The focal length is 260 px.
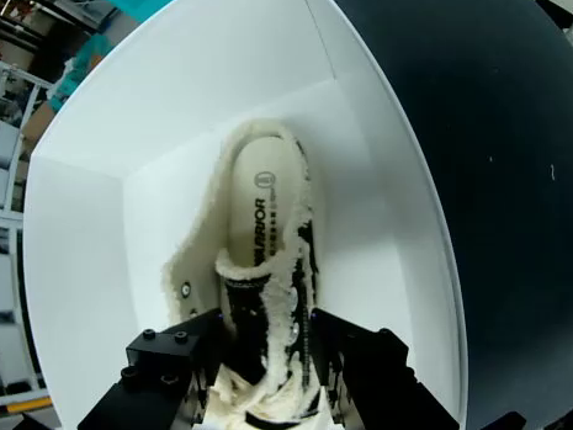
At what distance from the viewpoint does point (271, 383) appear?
112 millimetres

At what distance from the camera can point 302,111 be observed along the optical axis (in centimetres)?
22.3

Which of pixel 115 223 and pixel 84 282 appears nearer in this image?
pixel 84 282

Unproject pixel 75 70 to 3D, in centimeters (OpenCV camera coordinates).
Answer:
(-115.9, -83.2, 93.0)

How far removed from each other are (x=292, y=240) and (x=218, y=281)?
66 millimetres

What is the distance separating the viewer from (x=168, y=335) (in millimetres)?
82

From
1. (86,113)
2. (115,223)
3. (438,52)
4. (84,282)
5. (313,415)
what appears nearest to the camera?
(313,415)

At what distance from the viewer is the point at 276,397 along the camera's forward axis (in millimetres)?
117

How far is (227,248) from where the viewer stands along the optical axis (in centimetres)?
18.3

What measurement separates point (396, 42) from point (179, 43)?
0.662 ft

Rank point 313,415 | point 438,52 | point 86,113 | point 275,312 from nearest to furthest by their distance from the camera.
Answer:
point 275,312 < point 313,415 < point 86,113 < point 438,52

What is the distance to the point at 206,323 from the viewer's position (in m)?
0.097

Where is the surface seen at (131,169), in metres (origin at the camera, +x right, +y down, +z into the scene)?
(-0.190, -0.058, 0.278)

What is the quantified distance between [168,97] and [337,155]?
150mm

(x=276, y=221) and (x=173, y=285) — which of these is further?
(x=276, y=221)

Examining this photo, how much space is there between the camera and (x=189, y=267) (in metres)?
0.130

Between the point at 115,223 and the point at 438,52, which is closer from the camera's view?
the point at 438,52

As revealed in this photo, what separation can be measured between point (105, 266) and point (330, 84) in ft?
1.003

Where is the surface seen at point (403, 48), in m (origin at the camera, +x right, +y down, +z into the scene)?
(0.118, -0.162, 0.199)

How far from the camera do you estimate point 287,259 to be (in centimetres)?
11.1

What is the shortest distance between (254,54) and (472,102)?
19.1 cm

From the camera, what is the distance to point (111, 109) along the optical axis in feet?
0.562

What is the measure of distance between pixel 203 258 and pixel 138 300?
18.5cm
